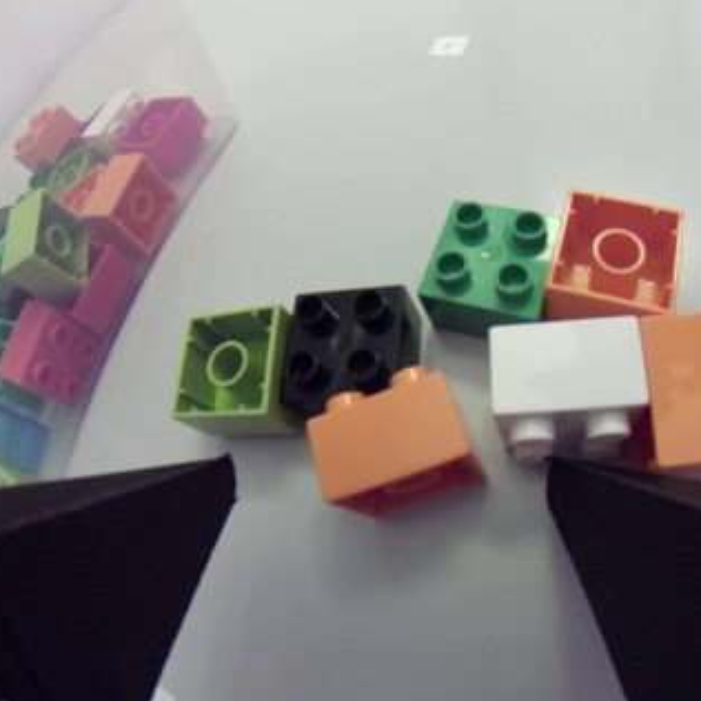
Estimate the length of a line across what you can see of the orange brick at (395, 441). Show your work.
Actual size: about 3.2 cm
Edge pixels: (316, 472), (459, 417)
Apparent size = sqrt((459 - 316)^2 + (472 - 417)^2) = 153 px
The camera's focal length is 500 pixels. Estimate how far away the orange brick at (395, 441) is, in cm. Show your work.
Distance from the camera = focal length * actual size / apparent size = 500 * 3.2 / 153 = 10.5 cm
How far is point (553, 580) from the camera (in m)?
0.106
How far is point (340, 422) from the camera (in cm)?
10.5
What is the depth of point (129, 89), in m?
0.153
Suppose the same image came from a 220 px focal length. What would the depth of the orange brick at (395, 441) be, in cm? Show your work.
Distance from the camera = focal length * actual size / apparent size = 220 * 3.2 / 153 = 4.6 cm
